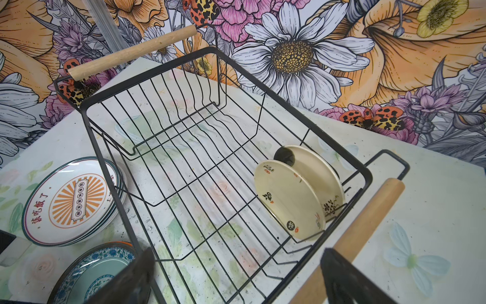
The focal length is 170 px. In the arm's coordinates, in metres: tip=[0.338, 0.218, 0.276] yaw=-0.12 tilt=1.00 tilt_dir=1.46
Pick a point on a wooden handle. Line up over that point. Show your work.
Wooden handle: at (92, 68)
Going straight down, the gripper lands at: (239, 266)
Offset right in the picture ≈ -0.259 m
Offset up in the picture ≈ 0.287 m
Picture right, in the arm's axes = (cos(yaw), sin(yaw)) = (cos(-0.12), sin(-0.12)) = (0.993, -0.120)
Picture up, in the arm's axes = (-sin(yaw), cos(yaw)) = (0.120, 0.993)
Move = offset right × picture right + offset up × picture up = -0.259 × (0.993, -0.120) + 0.287 × (0.120, 0.993) = (-0.223, 0.316) m
Target = tip + move = (0.338, 0.218) + (-0.223, 0.316) = (0.115, 0.534) m
Distance to move = √((-0.223)² + 0.316²) = 0.387 m
Lined up before the move (within 0.02 m)? 0.387 ≥ 0.02, so no
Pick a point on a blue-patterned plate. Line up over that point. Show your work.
Blue-patterned plate: at (100, 264)
Going straight down, the gripper lands at: (239, 266)
Offset right in the picture ≈ -0.259 m
Offset up in the picture ≈ 0.005 m
Picture right, in the arm's axes = (cos(yaw), sin(yaw)) = (cos(-0.12), sin(-0.12)) = (0.993, -0.120)
Picture up, in the arm's axes = (-sin(yaw), cos(yaw)) = (0.120, 0.993)
Move = offset right × picture right + offset up × picture up = -0.259 × (0.993, -0.120) + 0.005 × (0.120, 0.993) = (-0.257, 0.036) m
Target = tip + move = (0.338, 0.218) + (-0.257, 0.036) = (0.081, 0.254) m
Distance to move = √((-0.257)² + 0.036²) = 0.260 m
Lined up before the move (within 0.02 m)? 0.260 ≥ 0.02, so no
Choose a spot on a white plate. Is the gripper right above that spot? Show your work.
White plate: at (56, 221)
Going straight down, the gripper lands at: (239, 266)
Offset right in the picture ≈ -0.369 m
Offset up in the picture ≈ 0.077 m
Picture right, in the arm's axes = (cos(yaw), sin(yaw)) = (cos(-0.12), sin(-0.12)) = (0.993, -0.120)
Picture up, in the arm's axes = (-sin(yaw), cos(yaw)) = (0.120, 0.993)
Move = offset right × picture right + offset up × picture up = -0.369 × (0.993, -0.120) + 0.077 × (0.120, 0.993) = (-0.357, 0.121) m
Target = tip + move = (0.338, 0.218) + (-0.357, 0.121) = (-0.019, 0.339) m
Distance to move = √((-0.357)² + 0.121²) = 0.377 m
Lined up (within 0.02 m)? 0.377 ≥ 0.02, so no
